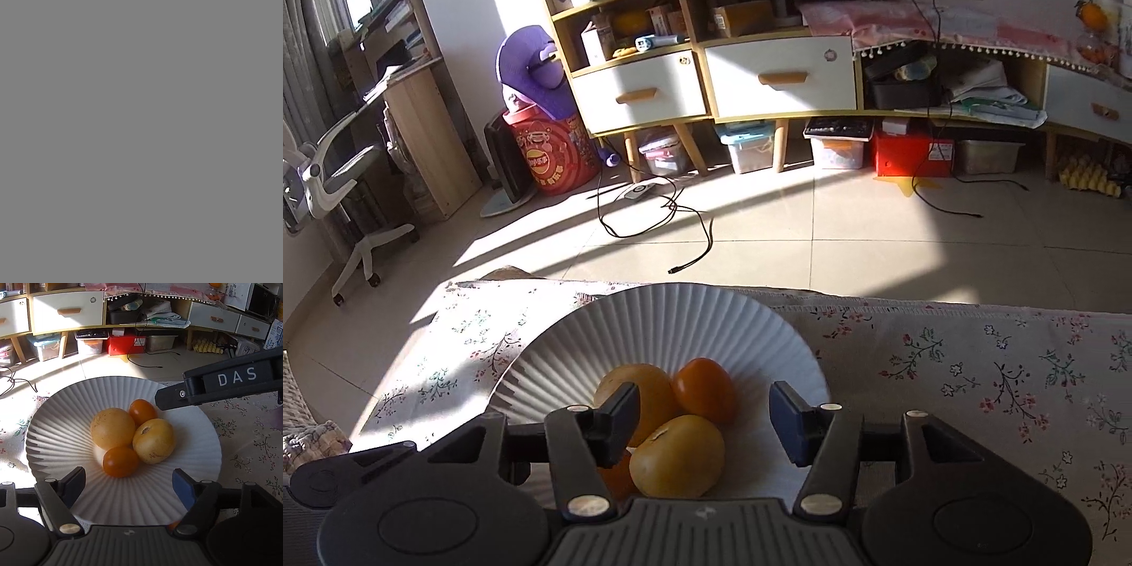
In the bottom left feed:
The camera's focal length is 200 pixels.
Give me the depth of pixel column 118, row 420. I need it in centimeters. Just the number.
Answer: 20.8
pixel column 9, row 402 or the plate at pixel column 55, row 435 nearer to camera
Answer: plate at pixel column 55, row 435
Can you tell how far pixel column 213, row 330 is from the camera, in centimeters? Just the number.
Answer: 120.6
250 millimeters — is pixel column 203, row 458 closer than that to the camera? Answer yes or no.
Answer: Yes.
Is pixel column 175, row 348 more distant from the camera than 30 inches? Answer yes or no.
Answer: Yes.
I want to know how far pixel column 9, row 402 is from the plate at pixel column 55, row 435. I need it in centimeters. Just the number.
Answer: 12.7
